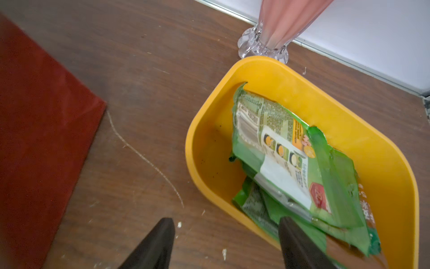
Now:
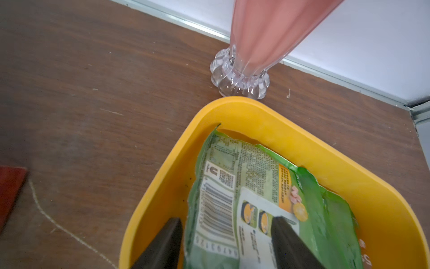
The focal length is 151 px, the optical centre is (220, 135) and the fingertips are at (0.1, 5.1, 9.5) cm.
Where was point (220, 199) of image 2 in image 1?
[249, 126]
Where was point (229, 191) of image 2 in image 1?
[255, 125]
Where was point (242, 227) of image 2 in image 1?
[265, 146]
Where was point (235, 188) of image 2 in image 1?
[259, 125]
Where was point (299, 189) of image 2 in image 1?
[309, 139]
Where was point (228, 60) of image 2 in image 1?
[254, 36]
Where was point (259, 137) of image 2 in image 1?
[277, 98]
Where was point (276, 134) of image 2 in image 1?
[292, 93]
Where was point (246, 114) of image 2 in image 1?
[269, 74]
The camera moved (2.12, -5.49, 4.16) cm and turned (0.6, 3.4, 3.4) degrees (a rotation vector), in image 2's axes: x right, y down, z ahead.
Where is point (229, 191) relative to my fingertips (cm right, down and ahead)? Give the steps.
In image 1: (255, 125)
Lens distortion: small
Without the rotation = (255, 125) rotated by (-0.6, -3.4, -3.4) degrees = (245, 125)
Shift in y = 125 − 191 = -66 px
Pixels from centre = 125 − 135 = -10 px
Depth = (focal length × move down − pixels from centre × move ahead) / shift = (151 × (-5.49) − (-10) × 4.16) / (-66) = (-828.99 − (-41.6)) / (-66) = -787.39 / (-66) = 11.9 cm
Right of the camera ≈ 0.7 cm
Down from the camera ≈ 4.1 cm
Offset = (right, down, depth) − fingertips = (0.7, 4.1, 11.9) − (0.1, 5.1, 9.5) = (0.6, -1.0, 2.4) cm
Between the fingers? no
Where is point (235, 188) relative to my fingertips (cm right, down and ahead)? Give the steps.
In image 1: (259, 125)
Lens distortion: small
Without the rotation = (259, 125) rotated by (-0.6, -3.4, -3.4) degrees = (249, 125)
Shift in y = 125 − 188 = -63 px
Pixels from centre = 125 − 135 = -10 px
Depth = (focal length × move down − pixels from centre × move ahead) / shift = (151 × (-5.49) − (-10) × 4.16) / (-63) = (-828.99 − (-41.6)) / (-63) = -787.39 / (-63) = 12.5 cm
Right of the camera ≈ 1.3 cm
Down from the camera ≈ 4.1 cm
Offset = (right, down, depth) − fingertips = (1.3, 4.1, 12.5) − (0.1, 5.1, 9.5) = (1.2, -1.0, 3.0) cm
Between the fingers? no
